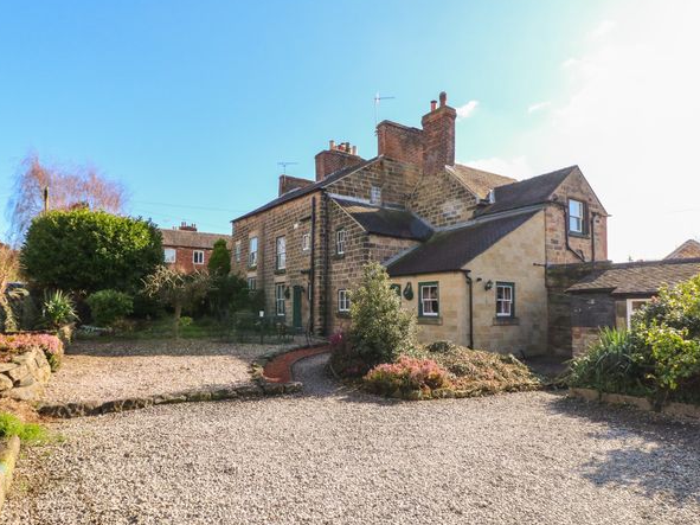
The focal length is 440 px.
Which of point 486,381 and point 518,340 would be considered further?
point 518,340

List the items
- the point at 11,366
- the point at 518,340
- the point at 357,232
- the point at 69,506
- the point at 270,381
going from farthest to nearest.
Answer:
1. the point at 357,232
2. the point at 518,340
3. the point at 270,381
4. the point at 11,366
5. the point at 69,506

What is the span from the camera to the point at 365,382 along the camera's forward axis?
31.5 feet

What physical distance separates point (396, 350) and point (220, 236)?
40756 millimetres

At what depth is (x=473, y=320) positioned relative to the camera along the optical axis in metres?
14.9

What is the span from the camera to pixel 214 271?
26370mm

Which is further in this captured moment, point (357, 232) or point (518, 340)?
point (357, 232)

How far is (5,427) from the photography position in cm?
530

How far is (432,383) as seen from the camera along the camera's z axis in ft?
30.3

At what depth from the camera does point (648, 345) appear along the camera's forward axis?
8.45 m

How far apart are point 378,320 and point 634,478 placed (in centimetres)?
626

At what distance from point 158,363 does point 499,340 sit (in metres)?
11.1

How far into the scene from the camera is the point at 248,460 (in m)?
5.17

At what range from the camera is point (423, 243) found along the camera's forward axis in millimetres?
19951

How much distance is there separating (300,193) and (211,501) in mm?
19478

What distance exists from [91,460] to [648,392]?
8929 millimetres

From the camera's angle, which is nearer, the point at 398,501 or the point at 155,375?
the point at 398,501

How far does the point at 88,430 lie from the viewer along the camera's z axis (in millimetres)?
6108

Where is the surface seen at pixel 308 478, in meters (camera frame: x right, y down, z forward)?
(-0.45, 2.32, 4.69)

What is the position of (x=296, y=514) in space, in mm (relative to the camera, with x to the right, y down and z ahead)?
(-475, 2245, 3879)

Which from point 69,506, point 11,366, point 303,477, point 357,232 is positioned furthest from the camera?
point 357,232

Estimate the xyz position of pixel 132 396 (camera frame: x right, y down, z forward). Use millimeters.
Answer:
(-3909, 2400, 7796)

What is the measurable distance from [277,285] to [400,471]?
19.7 meters
